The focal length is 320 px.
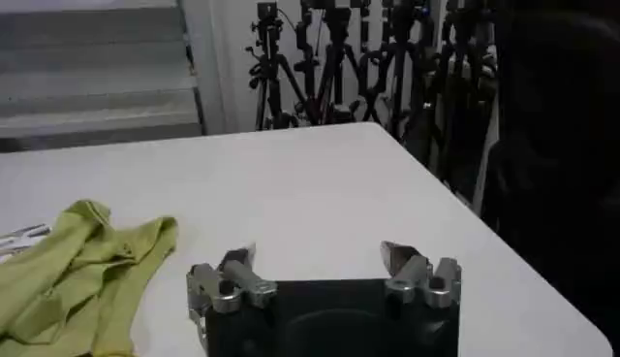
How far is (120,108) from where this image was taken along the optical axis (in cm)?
119.9

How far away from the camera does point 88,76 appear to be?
1.352 metres

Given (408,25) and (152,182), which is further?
(408,25)

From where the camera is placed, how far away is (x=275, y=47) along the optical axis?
1095 millimetres

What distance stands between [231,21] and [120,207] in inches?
52.01

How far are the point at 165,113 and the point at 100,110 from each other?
0.303m

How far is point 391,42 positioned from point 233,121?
2.843ft

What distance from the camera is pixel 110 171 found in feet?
1.871

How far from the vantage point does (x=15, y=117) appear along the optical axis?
1.138 metres

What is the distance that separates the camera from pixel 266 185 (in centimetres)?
50.4

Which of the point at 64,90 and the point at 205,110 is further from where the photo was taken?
the point at 64,90

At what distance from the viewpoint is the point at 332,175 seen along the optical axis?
0.527 m

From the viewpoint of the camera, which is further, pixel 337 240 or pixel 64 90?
pixel 64 90

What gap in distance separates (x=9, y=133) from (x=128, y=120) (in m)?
0.383

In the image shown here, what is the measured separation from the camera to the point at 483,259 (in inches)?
13.30

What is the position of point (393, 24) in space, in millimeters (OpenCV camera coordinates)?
(315, -627, 1254)

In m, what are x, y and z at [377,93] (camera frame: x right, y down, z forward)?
(0.286, -0.409, 1.443)

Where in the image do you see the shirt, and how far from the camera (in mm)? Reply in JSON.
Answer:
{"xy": [77, 267], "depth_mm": 334}
